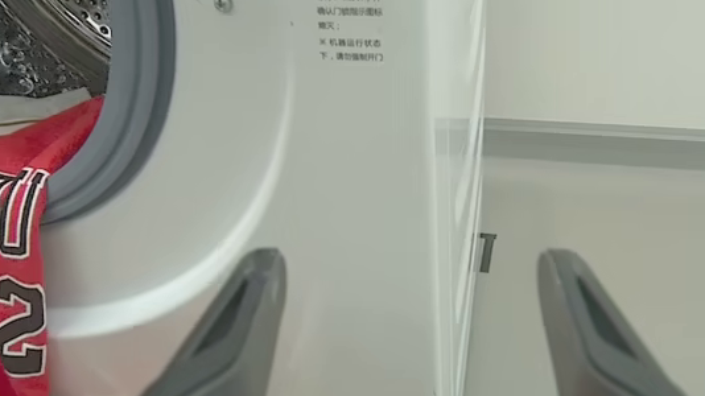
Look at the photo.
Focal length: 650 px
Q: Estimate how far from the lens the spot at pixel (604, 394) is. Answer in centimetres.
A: 7.4 centimetres.
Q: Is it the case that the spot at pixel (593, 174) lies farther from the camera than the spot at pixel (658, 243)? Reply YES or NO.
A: YES.
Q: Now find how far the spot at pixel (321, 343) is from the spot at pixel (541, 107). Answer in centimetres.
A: 64.9 centimetres.
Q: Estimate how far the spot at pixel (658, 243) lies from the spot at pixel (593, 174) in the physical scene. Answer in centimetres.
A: 16.4 centimetres.
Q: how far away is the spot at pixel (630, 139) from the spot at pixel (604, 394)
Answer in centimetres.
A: 103.4 centimetres.
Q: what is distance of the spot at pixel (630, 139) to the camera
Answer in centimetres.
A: 101.6 centimetres.
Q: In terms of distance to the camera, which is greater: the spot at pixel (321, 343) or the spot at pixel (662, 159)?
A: The spot at pixel (662, 159).
